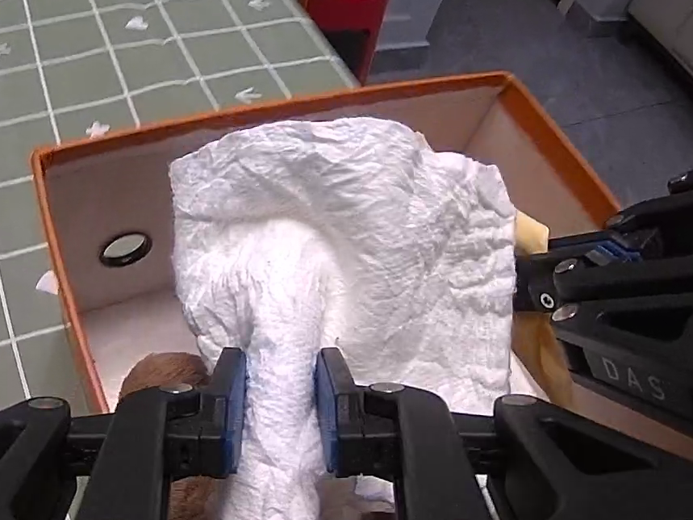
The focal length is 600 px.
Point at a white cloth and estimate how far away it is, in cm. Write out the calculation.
Position in the image: (350, 230)
Endpoints: (197, 344), (514, 282)
Size in pixels = √((514 − 197)² + (344 − 282)²) = 323 px
Physical size ≈ 9.5 cm
Distance from the camera = focal length × physical size / size in pixels = 600 × 9.5 / 323 = 17.6 cm
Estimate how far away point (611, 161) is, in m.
1.695
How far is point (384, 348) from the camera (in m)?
0.166
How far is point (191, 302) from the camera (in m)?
0.169
